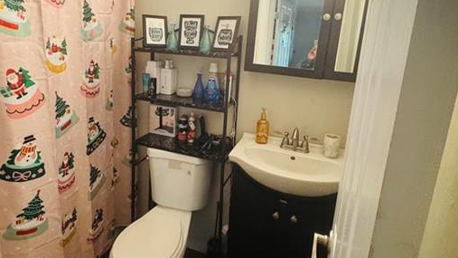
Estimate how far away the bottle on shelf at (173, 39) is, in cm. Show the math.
Opposite edges: (173, 23), (172, 51)
True size ≈ 17.2 cm
Size in pixels = √((173 - 172)² + (51 - 23)²) = 28 px
Focal length ≈ 280 px
Distance = focal length × true size / size in pixels = 280 × 17.2 / 28 = 172.0 cm
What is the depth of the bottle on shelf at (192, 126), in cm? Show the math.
Opposite edges: (192, 112), (191, 143)
True size ≈ 19.2 cm
Size in pixels = √((192 - 191)² + (143 - 112)²) = 31 px
Distance = focal length × true size / size in pixels = 280 × 19.2 / 31 = 173.4 cm
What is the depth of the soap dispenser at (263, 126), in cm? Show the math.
Opposite edges: (263, 108), (261, 144)
True size ≈ 20.3 cm
Size in pixels = √((263 - 261)² + (144 - 108)²) = 36 px
Distance = focal length × true size / size in pixels = 280 × 20.3 / 36 = 157.9 cm
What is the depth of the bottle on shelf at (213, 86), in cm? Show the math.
Opposite edges: (210, 63), (215, 104)
True size ≈ 24.6 cm
Size in pixels = √((215 - 210)² + (104 - 63)²) = 41 px
Distance = focal length × true size / size in pixels = 280 × 24.6 / 41 = 168.0 cm
